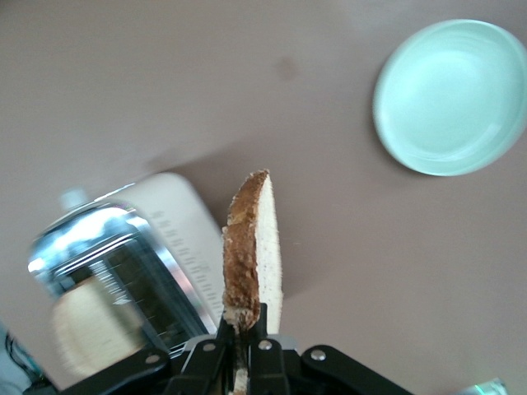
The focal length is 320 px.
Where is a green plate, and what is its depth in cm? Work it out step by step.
Location: (452, 98)
Opposite edges: (449, 20), (449, 176)
Span in pixels = 176 - 20 = 156 px
Real span: about 20.4 cm
Distance = focal length * real span / span in pixels = 320 * 20.4 / 156 = 41.8 cm
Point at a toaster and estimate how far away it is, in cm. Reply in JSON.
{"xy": [124, 281], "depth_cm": 35.9}
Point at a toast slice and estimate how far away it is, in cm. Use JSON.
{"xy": [251, 256], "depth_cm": 12.9}
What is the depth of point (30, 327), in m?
0.604
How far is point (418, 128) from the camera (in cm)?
45.2
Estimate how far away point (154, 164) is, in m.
0.498
